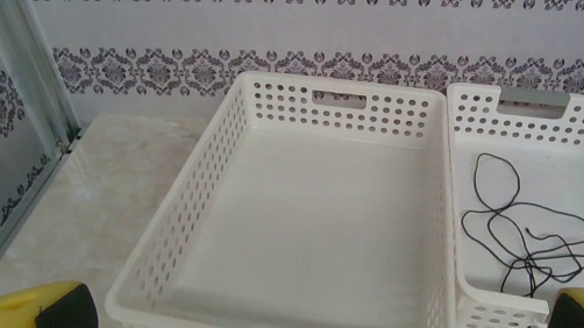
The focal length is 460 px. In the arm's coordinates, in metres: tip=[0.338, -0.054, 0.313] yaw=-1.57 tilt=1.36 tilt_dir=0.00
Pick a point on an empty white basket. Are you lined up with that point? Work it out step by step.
Empty white basket: at (176, 255)
Where the gripper would land if lowered straight down: below the picture
Gap right in the picture ~ -0.129 m
Gap up in the picture ~ 0.219 m
Picture right, in the arm's axes = (cos(yaw), sin(yaw)) = (cos(-1.57), sin(-1.57)) = (0.001, -1.000)
Picture up, in the arm's axes = (-sin(yaw), cos(yaw)) = (1.000, 0.001)
Move = gap right * picture right + gap up * picture up = -0.129 * (0.001, -1.000) + 0.219 * (1.000, 0.001) = (0.219, 0.129) m
Goal = tip + move = (0.338, -0.054) + (0.219, 0.129) = (0.557, 0.075) m
Length of the move = sqrt(0.219**2 + 0.129**2) = 0.254 m
Lined up (within 0.02 m)? 0.254 >= 0.02, so no
